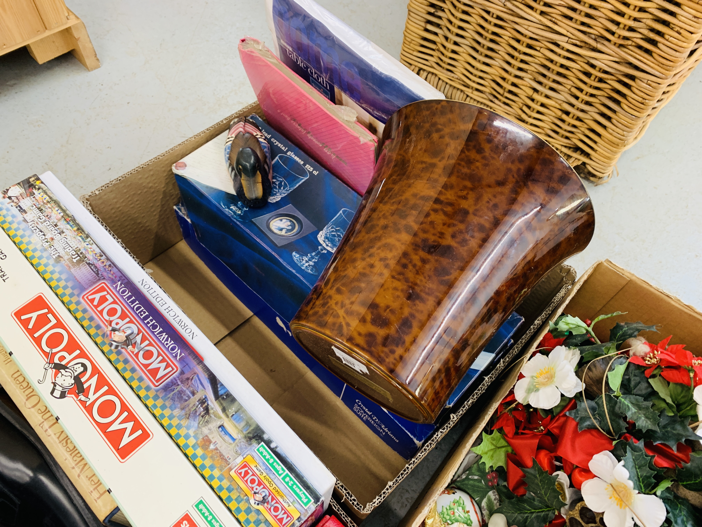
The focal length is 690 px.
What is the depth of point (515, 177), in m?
0.599
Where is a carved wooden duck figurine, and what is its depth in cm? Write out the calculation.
Position in the image: (250, 163)
Endpoints: (242, 117), (257, 208)
Apparent size = sqrt((257 - 242)^2 + (208 - 117)^2) = 92 px
True size ≈ 10.2 cm
Depth = focal length * true size / apparent size = 690 * 10.2 / 92 = 76.5 cm
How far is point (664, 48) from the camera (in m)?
0.753
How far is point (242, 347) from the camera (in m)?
0.888
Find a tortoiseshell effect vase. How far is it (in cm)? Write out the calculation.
Position in the image: (441, 251)
Endpoints: (352, 384), (526, 130)
Apparent size = sqrt((526 - 352)^2 + (384 - 130)^2) = 308 px
True size ≈ 26.4 cm
Depth = focal length * true size / apparent size = 690 * 26.4 / 308 = 59.1 cm
